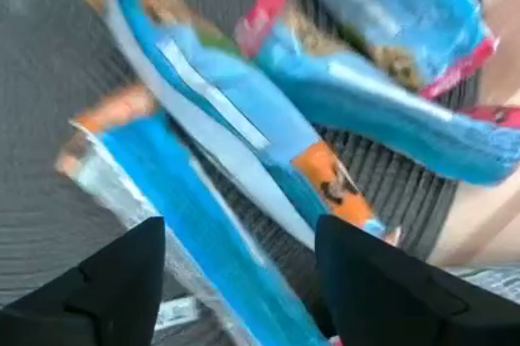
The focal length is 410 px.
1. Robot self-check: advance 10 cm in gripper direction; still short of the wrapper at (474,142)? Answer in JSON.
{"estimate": false}
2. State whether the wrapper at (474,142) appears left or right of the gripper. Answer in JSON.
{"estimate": "right"}
